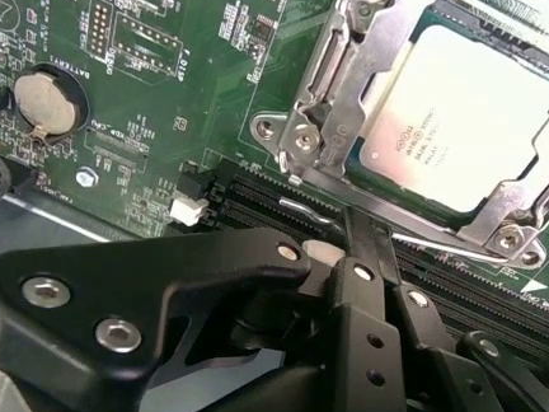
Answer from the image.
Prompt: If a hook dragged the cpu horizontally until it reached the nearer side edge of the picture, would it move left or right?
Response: right

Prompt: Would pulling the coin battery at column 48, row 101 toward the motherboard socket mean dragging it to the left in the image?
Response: no

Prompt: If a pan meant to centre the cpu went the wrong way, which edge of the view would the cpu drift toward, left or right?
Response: right

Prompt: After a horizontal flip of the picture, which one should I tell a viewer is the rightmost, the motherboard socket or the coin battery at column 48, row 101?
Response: the coin battery

